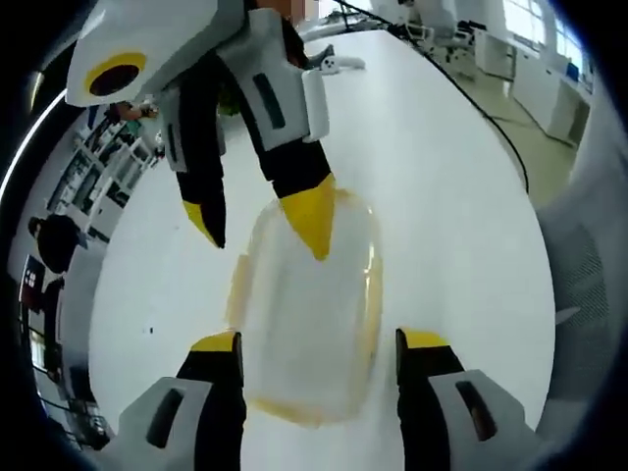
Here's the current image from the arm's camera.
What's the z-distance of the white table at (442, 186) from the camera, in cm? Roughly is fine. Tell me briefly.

Relative to the camera, the white table at (442, 186) sits at a depth of 22 cm.

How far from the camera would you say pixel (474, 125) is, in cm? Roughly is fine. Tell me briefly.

The camera is separated from pixel (474, 125) by 26 cm.

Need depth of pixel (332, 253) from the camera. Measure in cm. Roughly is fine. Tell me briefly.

From the lens, pixel (332, 253) is about 23 cm away.

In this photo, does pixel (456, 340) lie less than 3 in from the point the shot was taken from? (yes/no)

no

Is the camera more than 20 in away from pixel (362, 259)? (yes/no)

no

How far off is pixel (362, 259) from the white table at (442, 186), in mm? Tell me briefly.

Between the white table at (442, 186) and pixel (362, 259), the distance is 140 mm.

